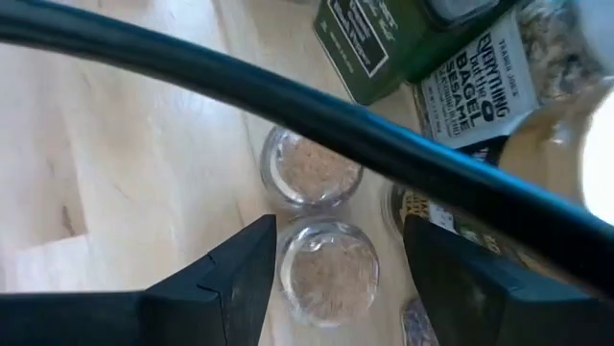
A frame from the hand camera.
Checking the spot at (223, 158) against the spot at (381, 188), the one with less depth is the spot at (381, 188).
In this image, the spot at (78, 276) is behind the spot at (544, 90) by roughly 0.076 m.
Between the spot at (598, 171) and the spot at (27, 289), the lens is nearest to the spot at (598, 171).
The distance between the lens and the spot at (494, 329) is 0.061 m.
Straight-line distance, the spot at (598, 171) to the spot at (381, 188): 0.111 m.
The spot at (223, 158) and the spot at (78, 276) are 0.108 m apart.
